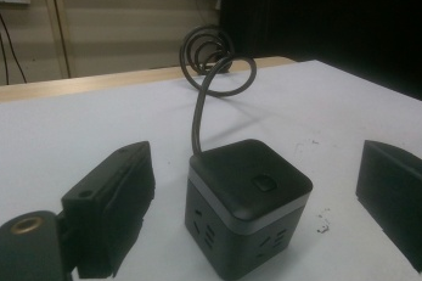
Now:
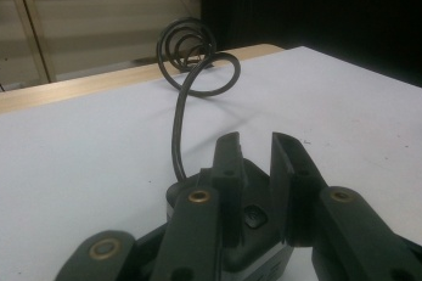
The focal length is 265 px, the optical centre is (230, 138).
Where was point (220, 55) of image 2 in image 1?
[239, 56]
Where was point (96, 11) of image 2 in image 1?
[120, 20]
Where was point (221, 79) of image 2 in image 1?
[237, 83]
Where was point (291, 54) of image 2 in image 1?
[303, 66]
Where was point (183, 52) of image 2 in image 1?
[201, 58]
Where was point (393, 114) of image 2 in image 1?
[399, 125]
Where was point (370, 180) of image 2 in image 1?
hidden
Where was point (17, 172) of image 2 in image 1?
[53, 145]
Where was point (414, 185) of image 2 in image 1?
hidden
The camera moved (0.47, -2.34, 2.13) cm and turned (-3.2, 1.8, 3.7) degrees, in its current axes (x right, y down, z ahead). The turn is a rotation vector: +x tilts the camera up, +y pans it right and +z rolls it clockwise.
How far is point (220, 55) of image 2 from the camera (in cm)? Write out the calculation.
In image 1: (239, 56)
Lens distortion: small
Corrected for the turn = (239, 56) rotated by (3.2, -1.8, -3.7) degrees = (225, 39)
Disparity in y = 39 - 55 = -16 px
Pixels from centre = 39 - 138 = -99 px
Depth = (focal length × move down - pixels from centre × move ahead) / disparity = (265 × (-2.34) - (-99) × 2.13) / (-16) = (-620.1 - (-210.87)) / (-16) = -409.23 / (-16) = 25.6 cm
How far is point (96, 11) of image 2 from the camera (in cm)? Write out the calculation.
In image 1: (120, 20)
Lens distortion: small
Corrected for the turn = (120, 20) rotated by (3.2, -1.8, -3.7) degrees = (99, 8)
Disparity in x = 99 - 96 = 3 px, too small to triangulate
Estimated depth ≈ 124.3 cm
